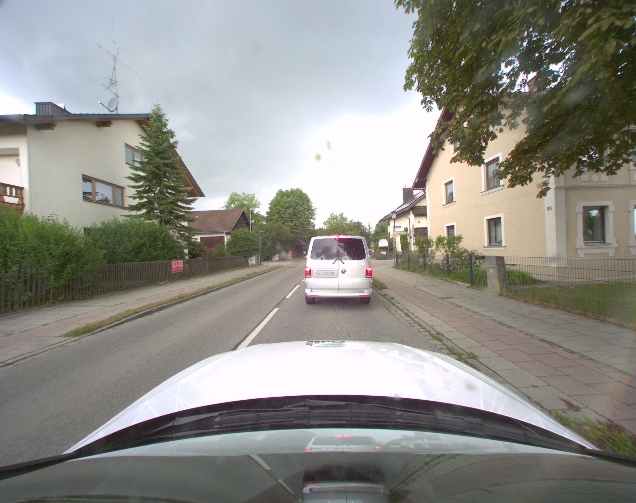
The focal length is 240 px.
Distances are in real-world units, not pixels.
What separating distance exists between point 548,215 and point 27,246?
55.4 feet

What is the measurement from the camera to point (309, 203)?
2008 inches

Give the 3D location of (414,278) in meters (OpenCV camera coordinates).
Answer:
(4.45, 1.34, 11.48)

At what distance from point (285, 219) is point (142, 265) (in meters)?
37.9

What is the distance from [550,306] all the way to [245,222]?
4384 cm

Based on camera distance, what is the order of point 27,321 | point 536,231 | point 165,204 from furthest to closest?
point 165,204 > point 536,231 > point 27,321

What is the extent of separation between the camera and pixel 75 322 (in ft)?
17.3

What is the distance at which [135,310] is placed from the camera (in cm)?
599

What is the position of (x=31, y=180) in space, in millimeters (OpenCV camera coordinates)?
(-12166, -2866, 9937)

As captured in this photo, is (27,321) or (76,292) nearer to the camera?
(27,321)

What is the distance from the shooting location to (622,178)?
28.8 ft

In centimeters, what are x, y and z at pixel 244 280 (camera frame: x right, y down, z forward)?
(-428, 163, 1304)

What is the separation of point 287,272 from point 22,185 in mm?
13369

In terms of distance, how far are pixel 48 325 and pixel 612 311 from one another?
11155 millimetres

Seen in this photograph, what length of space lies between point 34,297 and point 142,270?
11.8ft

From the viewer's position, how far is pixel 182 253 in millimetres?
13166

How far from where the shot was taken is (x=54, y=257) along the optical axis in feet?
22.1

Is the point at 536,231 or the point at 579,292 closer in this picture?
the point at 579,292

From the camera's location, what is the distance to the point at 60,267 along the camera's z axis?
6807 mm

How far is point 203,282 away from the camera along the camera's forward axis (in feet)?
38.2

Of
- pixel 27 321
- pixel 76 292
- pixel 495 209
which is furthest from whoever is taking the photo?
pixel 495 209

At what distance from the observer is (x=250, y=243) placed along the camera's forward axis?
875 inches

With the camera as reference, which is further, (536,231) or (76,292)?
(536,231)
